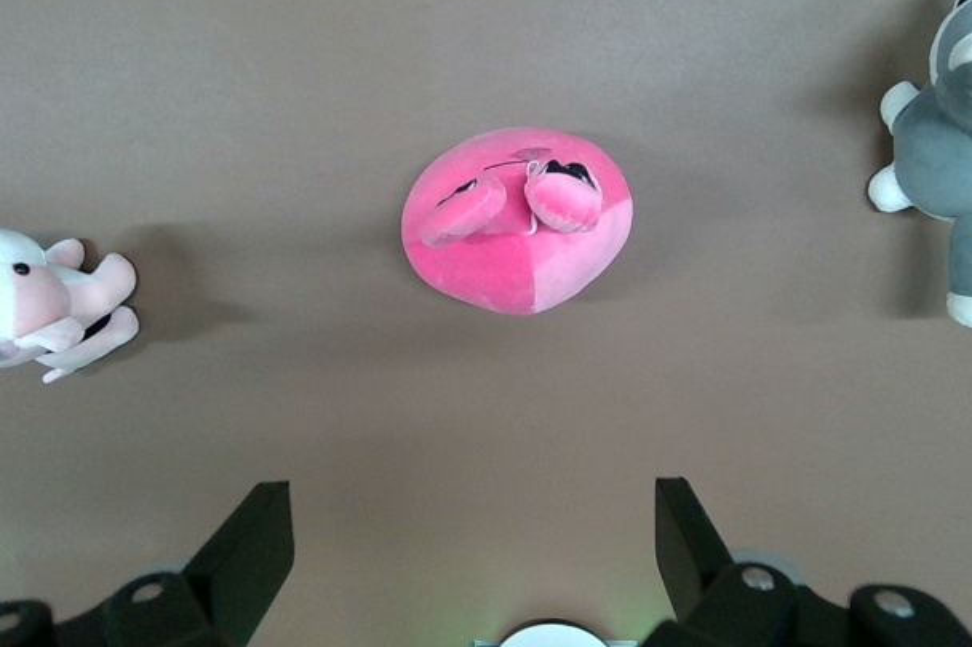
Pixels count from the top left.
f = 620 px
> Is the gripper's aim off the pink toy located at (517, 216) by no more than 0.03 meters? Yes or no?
No
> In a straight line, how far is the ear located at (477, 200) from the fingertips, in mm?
239 millimeters
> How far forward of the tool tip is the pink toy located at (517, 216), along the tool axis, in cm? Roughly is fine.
27 centimeters
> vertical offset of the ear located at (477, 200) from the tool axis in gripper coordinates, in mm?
74 millimeters up
